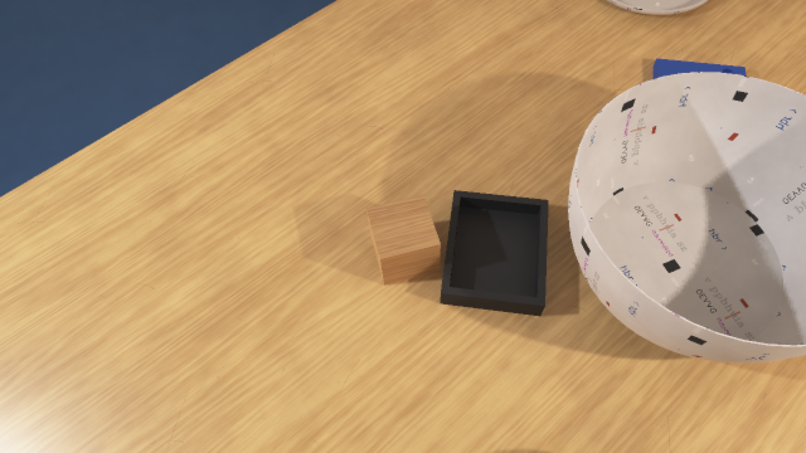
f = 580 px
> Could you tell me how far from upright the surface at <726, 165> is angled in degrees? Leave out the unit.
25
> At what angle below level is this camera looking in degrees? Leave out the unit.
60
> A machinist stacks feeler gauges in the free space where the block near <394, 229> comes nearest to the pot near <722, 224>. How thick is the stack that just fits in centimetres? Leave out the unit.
10.6
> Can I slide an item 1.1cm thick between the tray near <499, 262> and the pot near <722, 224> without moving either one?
Yes
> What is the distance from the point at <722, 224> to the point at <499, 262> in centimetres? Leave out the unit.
21.3
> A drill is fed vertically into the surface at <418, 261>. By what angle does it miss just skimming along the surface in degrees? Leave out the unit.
0
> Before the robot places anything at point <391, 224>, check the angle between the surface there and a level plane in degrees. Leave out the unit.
0
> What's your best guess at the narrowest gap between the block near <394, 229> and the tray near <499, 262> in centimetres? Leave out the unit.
0.4
